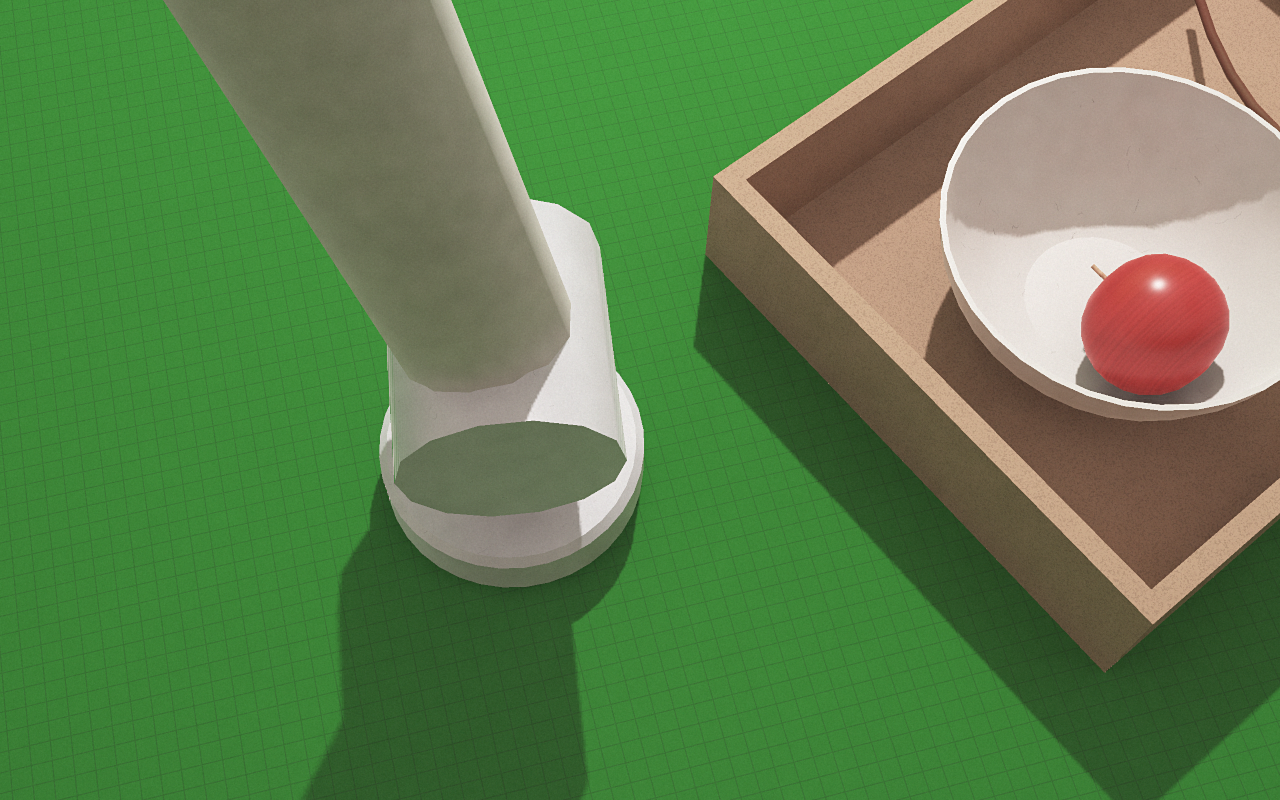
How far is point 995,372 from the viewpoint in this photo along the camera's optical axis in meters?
0.829

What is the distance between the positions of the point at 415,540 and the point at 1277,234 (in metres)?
0.469

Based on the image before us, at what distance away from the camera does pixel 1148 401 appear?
0.802 metres

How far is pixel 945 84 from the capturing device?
878mm

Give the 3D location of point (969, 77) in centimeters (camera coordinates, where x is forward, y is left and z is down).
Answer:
(89.4, -18.7, -18.3)

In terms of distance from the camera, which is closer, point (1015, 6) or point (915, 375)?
point (915, 375)

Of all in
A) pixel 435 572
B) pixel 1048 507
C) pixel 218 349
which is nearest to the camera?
pixel 1048 507

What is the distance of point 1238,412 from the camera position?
0.821m

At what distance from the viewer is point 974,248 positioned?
2.736 ft

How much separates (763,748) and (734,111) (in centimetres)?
36.6

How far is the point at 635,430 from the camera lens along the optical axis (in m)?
0.775

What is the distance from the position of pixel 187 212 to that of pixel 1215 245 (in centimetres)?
55.7

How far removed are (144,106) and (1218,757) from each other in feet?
2.184

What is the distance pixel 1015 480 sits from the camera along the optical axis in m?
0.724

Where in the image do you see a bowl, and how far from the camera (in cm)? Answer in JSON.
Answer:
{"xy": [1109, 207], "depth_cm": 86.4}

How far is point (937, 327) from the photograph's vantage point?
2.757 ft

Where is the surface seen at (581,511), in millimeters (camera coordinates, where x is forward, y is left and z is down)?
(756, 28, 53)

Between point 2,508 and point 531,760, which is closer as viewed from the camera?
point 531,760
